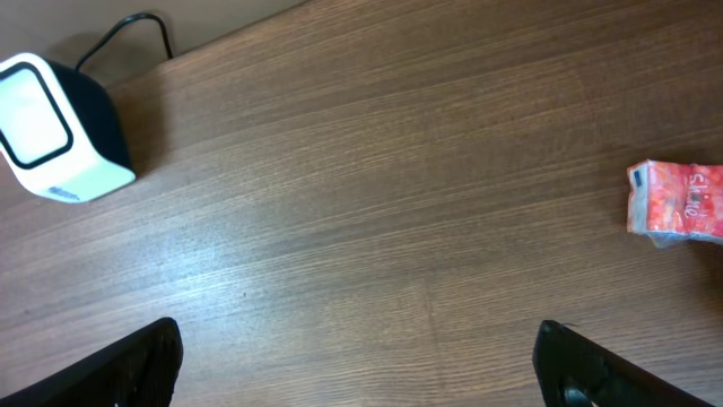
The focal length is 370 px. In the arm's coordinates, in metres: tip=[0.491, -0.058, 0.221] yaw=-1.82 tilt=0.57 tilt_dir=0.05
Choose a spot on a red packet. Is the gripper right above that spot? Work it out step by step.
Red packet: at (676, 193)
Going straight down, the gripper lands at: (407, 272)
Gap right in the image ≈ 0.191 m
Gap up in the image ≈ 0.060 m
Image right, in the arm's axes = (cos(yaw), sin(yaw)) = (cos(-1.82), sin(-1.82)) = (-0.247, -0.969)
Image up, in the arm's axes = (-sin(yaw), cos(yaw)) = (0.969, -0.247)
Move = gap right · image right + gap up · image up = 0.191 · (-0.247, -0.969) + 0.060 · (0.969, -0.247) = (0.011, -0.200) m
Goal = tip + move = (0.491, -0.058) + (0.011, -0.200) = (0.502, -0.258) m
Length of the move = √(0.011² + (-0.200)²) = 0.200 m
Lined up (within 0.02 m)? 0.200 ≥ 0.02, so no
